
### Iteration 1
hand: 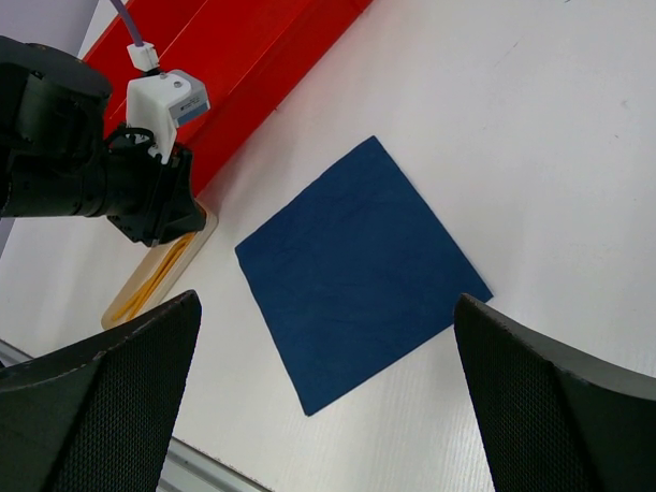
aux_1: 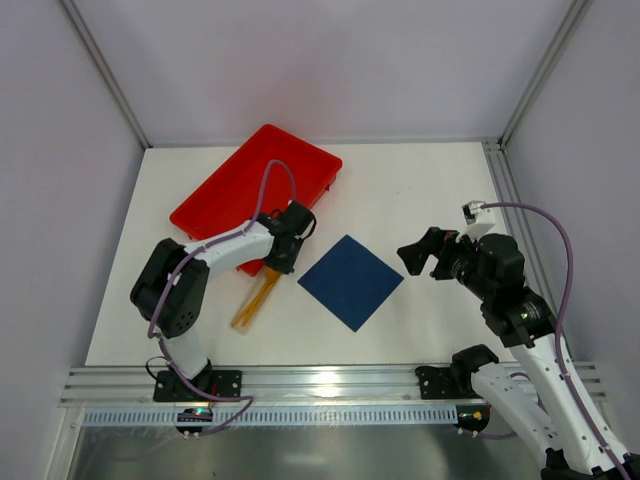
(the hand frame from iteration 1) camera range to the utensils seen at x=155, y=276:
0.512 m.
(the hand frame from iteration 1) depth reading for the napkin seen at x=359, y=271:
0.394 m.

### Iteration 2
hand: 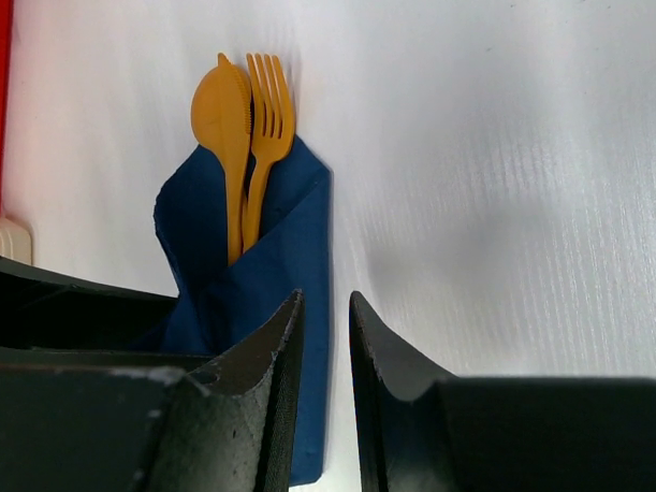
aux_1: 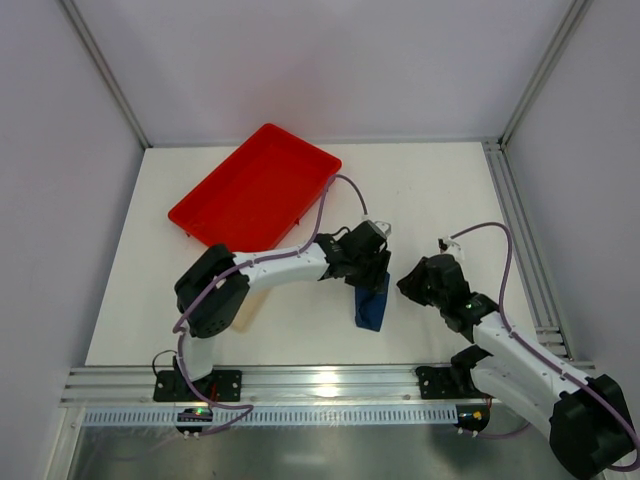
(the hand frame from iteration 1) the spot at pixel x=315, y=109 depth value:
0.469 m.
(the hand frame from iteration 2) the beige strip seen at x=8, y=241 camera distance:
0.328 m.
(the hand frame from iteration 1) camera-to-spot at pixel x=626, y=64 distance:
0.330 m.
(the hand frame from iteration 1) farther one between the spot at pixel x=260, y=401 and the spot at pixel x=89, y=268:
The spot at pixel x=89, y=268.
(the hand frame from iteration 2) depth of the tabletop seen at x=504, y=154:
0.154 m.
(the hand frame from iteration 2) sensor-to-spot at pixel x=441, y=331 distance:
0.177 m.
